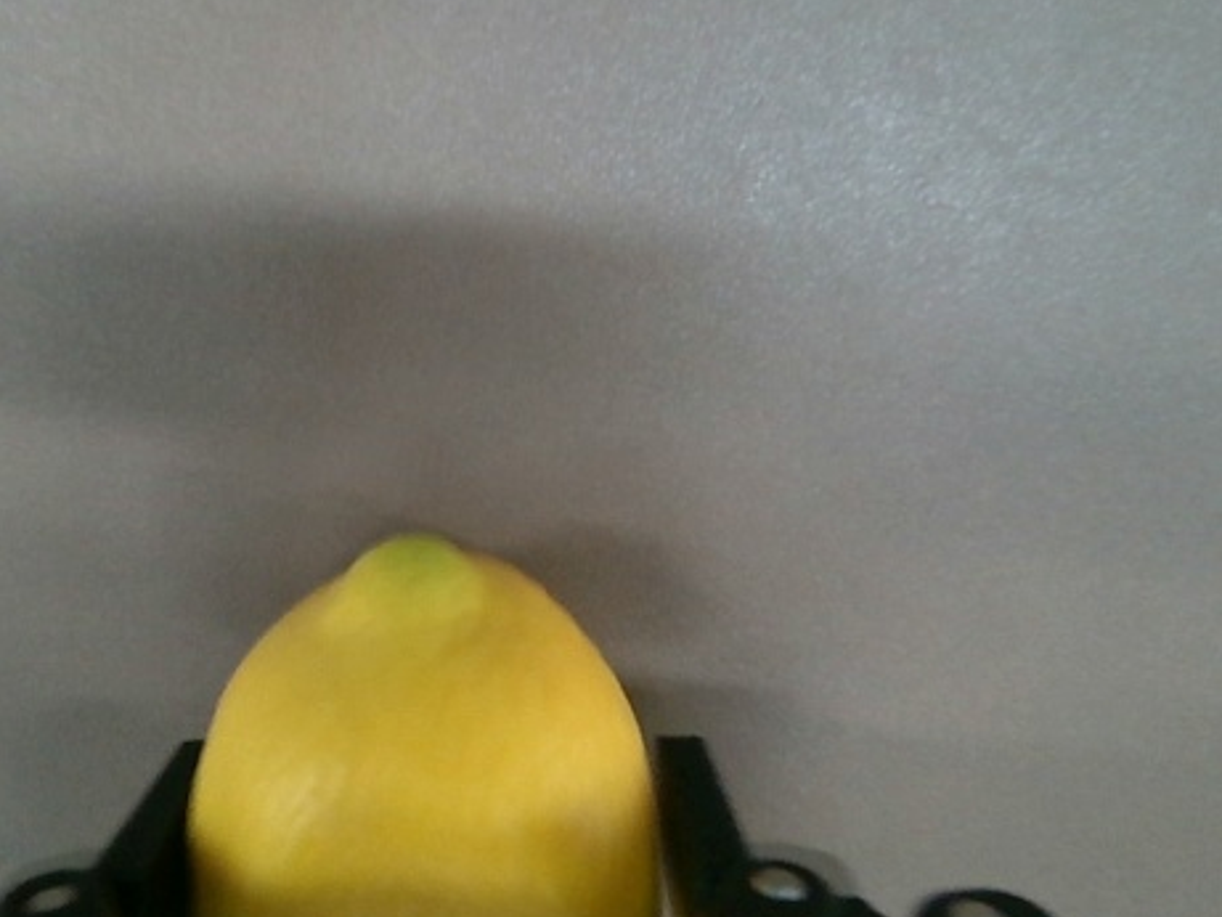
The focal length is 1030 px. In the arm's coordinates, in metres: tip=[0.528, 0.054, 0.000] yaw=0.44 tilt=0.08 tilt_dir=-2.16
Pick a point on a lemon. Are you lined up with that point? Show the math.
Lemon: pixel (425, 791)
Where the gripper would land: (442, 780)
Error right in the image ≈ 0.004 m
Error up in the image ≈ 0.023 m
Image right, in the arm's axes = (cos(yaw), sin(yaw)) = (cos(0.44), sin(0.44)) = (0.905, 0.426)
Image up, in the arm's axes = (-sin(yaw), cos(yaw)) = (-0.426, 0.905)
Move = error right × image right + error up × image up = 0.004 × (0.905, 0.426) + 0.023 × (-0.426, 0.905) = (-0.006, 0.023) m
New position = tip + move = (0.528, 0.054) + (-0.006, 0.023) = (0.522, 0.077) m
Distance to move = √((-0.006)² + 0.023²) = 0.024 m
Lined up (within 0.02 m)? 0.024 ≥ 0.02, so no
